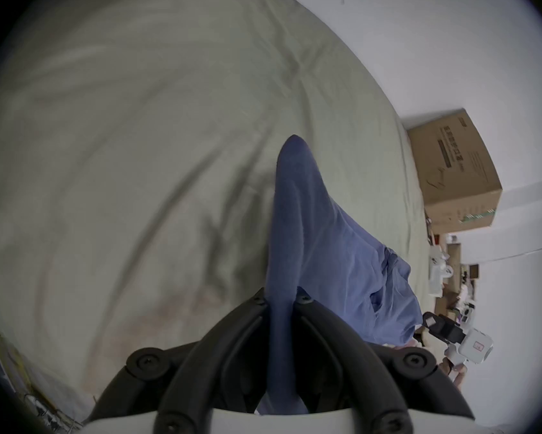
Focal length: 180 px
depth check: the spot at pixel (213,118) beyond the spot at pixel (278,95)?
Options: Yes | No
No
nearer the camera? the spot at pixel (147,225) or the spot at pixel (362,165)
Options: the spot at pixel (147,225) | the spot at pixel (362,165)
the spot at pixel (147,225)
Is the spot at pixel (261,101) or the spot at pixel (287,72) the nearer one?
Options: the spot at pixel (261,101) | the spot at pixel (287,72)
the spot at pixel (261,101)
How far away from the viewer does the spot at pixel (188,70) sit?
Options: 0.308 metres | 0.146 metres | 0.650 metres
0.146 metres
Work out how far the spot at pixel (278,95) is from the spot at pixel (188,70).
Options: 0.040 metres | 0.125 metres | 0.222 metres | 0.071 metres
0.125 metres
